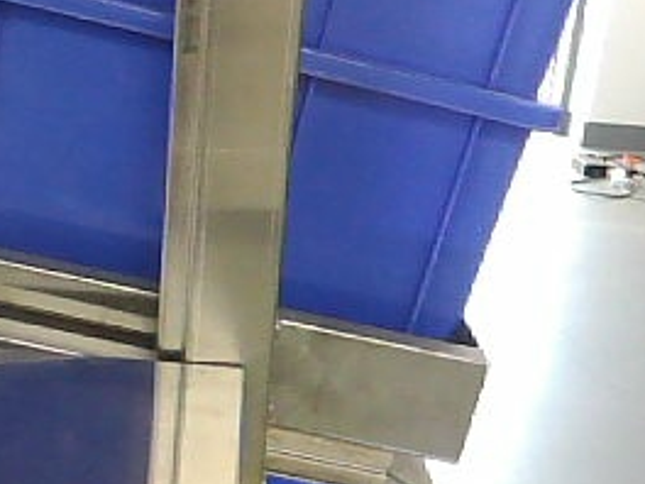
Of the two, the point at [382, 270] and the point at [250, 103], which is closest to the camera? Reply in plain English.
It's the point at [250, 103].

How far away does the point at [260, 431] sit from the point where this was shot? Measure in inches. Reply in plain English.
Roughly 26 inches from the viewpoint.

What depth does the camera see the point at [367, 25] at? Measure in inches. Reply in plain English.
Approximately 28 inches.

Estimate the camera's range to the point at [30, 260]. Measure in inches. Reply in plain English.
Maybe 27 inches.

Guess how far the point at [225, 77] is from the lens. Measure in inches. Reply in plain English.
Approximately 24 inches.

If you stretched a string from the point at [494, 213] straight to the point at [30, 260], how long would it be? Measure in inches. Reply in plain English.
About 11 inches.

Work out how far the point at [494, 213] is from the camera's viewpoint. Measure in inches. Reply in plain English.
Maybe 29 inches.

